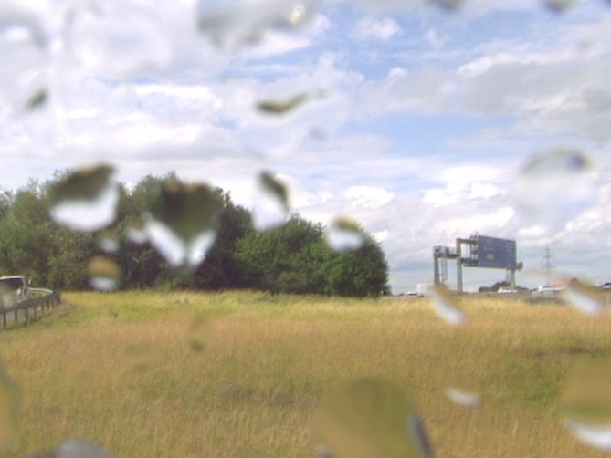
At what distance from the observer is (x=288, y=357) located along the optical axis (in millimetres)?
22059

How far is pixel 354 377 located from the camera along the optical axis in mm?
20465

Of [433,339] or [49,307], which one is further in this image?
[49,307]

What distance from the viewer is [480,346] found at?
2609cm

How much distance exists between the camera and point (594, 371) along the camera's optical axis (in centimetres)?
2248

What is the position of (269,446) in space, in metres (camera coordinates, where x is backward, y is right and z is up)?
(-10.64, -0.44, -2.51)

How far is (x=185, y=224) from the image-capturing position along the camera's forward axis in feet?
256

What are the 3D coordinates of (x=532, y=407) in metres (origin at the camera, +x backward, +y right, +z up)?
(-18.29, 4.46, -3.43)

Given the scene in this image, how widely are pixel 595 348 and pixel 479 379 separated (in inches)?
268

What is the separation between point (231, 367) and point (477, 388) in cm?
548

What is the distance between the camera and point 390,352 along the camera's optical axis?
23.8 meters

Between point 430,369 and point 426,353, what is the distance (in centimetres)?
273

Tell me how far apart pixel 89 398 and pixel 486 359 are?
12.0 m

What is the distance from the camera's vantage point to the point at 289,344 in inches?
1052

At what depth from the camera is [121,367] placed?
19263 mm

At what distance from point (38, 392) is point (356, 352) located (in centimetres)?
1090

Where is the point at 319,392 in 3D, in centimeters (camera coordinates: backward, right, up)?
(-1812, 24, -318)

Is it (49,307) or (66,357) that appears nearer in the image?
(66,357)

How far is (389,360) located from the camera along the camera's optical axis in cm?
2288

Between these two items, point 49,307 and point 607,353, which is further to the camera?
point 49,307

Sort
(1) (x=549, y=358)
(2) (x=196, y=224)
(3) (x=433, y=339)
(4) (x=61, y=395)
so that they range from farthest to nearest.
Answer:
1. (2) (x=196, y=224)
2. (3) (x=433, y=339)
3. (1) (x=549, y=358)
4. (4) (x=61, y=395)

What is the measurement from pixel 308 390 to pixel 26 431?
27.8 ft

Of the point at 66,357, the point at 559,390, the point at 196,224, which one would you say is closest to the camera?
the point at 559,390
